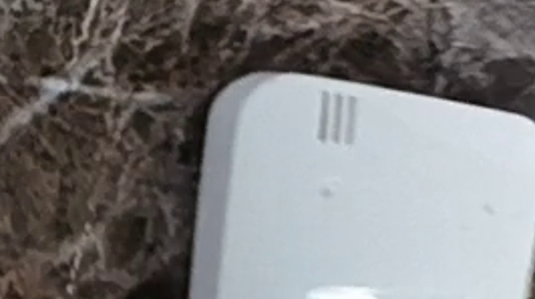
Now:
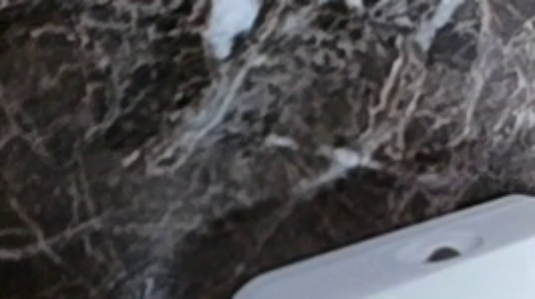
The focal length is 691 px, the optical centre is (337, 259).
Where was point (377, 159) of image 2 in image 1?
[87, 83]
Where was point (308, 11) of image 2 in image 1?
out of view
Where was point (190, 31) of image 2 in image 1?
out of view
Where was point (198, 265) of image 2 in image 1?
out of view
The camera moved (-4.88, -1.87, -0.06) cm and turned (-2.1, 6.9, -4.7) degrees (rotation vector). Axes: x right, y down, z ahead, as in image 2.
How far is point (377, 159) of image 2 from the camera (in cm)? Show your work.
Same point in image 1: (87, 83)
Lens distortion: too large to triangulate
Depth by eye ~ 8.6 cm
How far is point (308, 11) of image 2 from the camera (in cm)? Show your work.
Same point in image 1: out of view, so can't triangulate
Depth by eye ~ 7.5 cm
